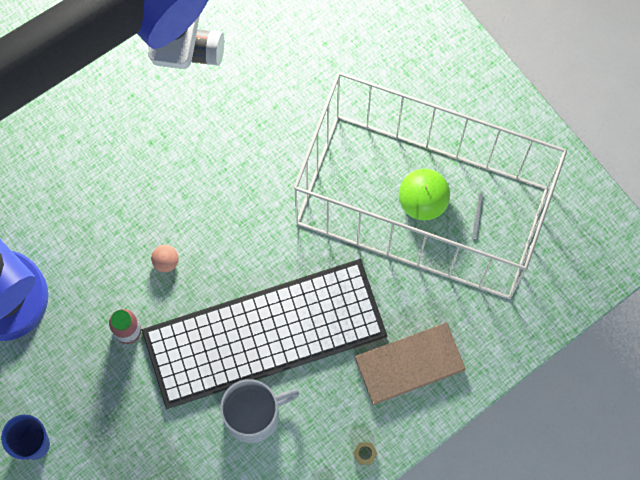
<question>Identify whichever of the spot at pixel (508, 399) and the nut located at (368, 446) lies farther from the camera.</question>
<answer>spot at pixel (508, 399)</answer>
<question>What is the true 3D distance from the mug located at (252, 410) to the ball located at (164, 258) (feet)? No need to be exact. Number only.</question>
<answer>1</answer>
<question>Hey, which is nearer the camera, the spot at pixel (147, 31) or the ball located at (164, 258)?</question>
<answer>spot at pixel (147, 31)</answer>
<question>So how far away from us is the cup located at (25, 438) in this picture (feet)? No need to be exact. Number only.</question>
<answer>8</answer>
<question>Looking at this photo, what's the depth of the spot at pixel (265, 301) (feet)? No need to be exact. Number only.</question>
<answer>8</answer>
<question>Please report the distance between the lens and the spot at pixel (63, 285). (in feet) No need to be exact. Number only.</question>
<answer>8</answer>
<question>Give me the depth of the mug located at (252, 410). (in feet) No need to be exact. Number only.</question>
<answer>8</answer>
